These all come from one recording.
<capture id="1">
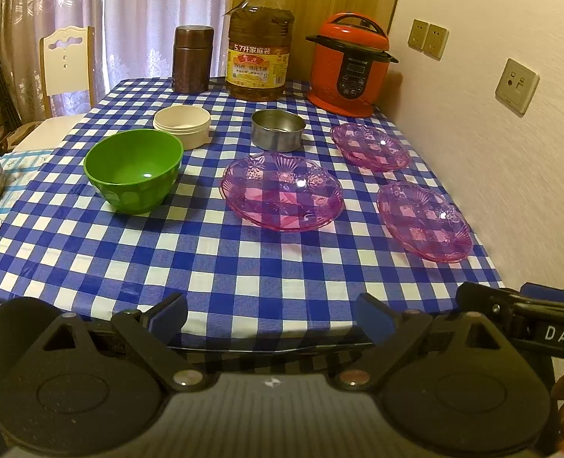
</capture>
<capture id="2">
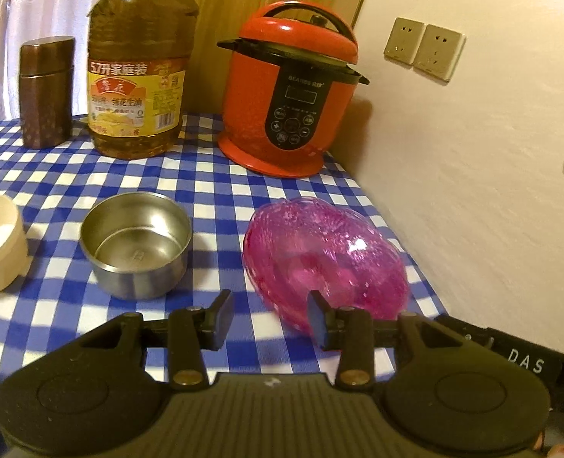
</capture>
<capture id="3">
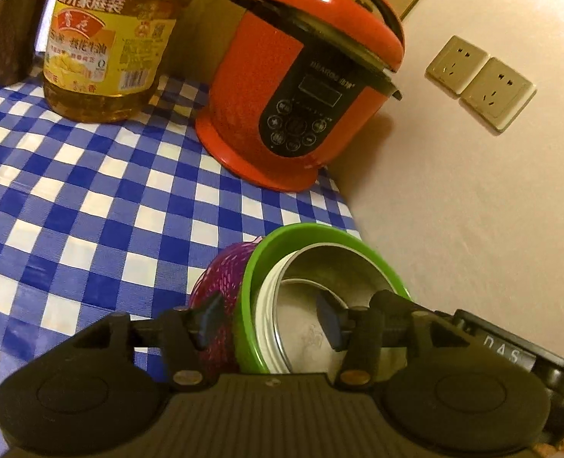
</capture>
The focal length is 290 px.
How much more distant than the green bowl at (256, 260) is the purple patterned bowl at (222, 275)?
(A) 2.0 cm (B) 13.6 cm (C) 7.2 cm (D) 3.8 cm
(D) 3.8 cm
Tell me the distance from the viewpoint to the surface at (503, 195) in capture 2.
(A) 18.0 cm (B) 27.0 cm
(B) 27.0 cm
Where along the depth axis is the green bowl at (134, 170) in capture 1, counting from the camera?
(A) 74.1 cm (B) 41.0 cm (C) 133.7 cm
(B) 41.0 cm
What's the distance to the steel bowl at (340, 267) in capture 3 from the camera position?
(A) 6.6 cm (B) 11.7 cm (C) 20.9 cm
(C) 20.9 cm
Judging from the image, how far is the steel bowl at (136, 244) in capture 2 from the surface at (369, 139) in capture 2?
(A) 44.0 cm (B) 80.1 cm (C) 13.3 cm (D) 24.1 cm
(A) 44.0 cm
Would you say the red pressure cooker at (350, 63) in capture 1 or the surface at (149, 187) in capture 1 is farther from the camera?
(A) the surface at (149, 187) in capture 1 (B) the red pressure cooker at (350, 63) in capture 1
(B) the red pressure cooker at (350, 63) in capture 1
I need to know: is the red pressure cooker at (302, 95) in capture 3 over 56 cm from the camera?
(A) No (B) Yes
(A) No
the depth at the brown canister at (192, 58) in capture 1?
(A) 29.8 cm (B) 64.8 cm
(B) 64.8 cm
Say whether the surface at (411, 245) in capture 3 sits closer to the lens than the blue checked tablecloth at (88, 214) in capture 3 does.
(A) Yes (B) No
(B) No
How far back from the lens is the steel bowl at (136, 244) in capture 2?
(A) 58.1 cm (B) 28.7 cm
(B) 28.7 cm
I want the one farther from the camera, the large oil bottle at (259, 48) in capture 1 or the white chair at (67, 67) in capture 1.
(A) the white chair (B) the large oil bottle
(A) the white chair
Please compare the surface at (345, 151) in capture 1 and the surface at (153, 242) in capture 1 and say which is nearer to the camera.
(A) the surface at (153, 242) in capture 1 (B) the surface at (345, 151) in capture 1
(A) the surface at (153, 242) in capture 1
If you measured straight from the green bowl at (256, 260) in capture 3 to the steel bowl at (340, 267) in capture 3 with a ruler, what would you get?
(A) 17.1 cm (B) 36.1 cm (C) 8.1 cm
(C) 8.1 cm
